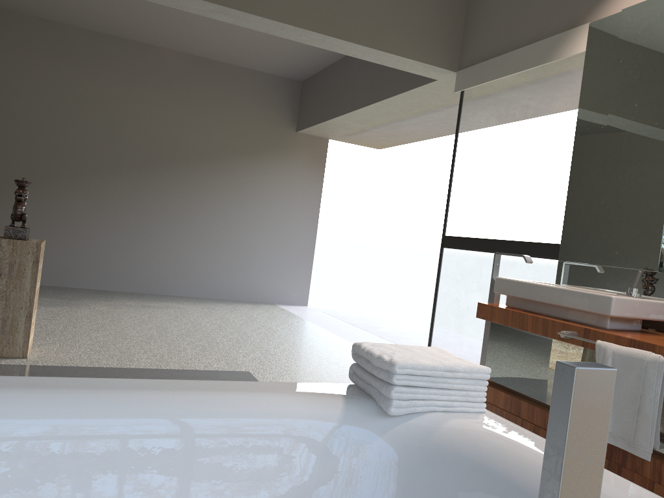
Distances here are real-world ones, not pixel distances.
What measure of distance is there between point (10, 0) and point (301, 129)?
11.4 feet

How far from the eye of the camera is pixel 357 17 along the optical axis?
13.1 feet

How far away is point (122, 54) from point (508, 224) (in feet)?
16.0

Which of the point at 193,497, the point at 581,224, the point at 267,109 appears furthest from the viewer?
the point at 267,109

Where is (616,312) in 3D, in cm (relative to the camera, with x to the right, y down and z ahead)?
(118, 29, 238)

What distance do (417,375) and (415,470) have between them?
0.78ft

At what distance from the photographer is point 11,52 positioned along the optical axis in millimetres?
6362

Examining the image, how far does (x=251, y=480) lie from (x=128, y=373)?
223 cm

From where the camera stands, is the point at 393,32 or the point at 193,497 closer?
the point at 193,497

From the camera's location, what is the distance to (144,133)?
6.95m

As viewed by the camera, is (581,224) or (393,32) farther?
(393,32)

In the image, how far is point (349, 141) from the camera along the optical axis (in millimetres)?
7870

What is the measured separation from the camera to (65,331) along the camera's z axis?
4315mm

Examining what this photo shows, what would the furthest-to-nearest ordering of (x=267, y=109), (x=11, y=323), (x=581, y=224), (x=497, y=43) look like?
(x=267, y=109)
(x=497, y=43)
(x=11, y=323)
(x=581, y=224)

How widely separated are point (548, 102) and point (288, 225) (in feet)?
15.0

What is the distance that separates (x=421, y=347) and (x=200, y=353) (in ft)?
8.82

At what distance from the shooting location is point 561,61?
860cm

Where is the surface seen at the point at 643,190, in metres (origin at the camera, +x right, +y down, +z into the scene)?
(1.48, -0.25, 2.74)

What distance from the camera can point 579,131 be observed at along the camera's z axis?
3.16 meters

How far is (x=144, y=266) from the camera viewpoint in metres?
7.03

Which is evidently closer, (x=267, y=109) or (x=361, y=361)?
(x=361, y=361)

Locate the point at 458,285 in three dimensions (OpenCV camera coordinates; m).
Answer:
(1.48, 0.50, 6.74)

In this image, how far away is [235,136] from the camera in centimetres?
739
